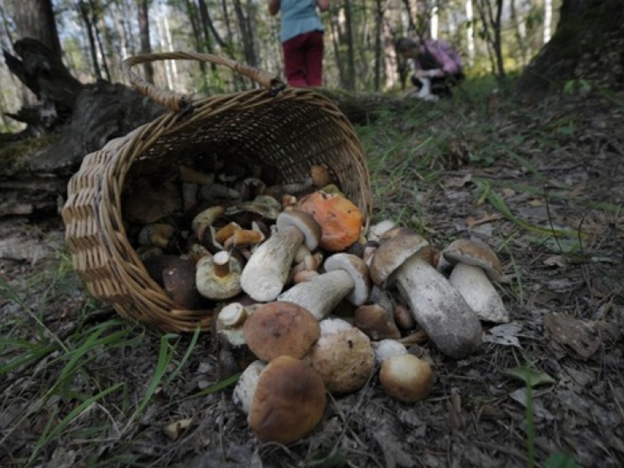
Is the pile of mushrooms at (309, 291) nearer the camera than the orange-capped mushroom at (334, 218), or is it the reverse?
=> The pile of mushrooms.
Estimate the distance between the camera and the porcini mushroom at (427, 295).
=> 52.3 cm.
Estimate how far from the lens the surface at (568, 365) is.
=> 47.5 cm.
